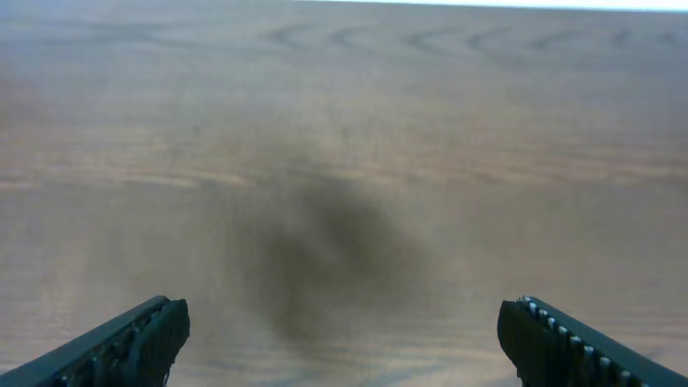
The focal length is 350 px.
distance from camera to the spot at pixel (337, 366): 28.8 centimeters
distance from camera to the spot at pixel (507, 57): 50.7 centimeters
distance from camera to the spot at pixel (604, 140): 43.4 centimeters
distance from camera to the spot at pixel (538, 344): 8.1 centimeters
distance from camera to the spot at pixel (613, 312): 32.4 centimeters
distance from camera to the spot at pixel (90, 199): 35.1 centimeters
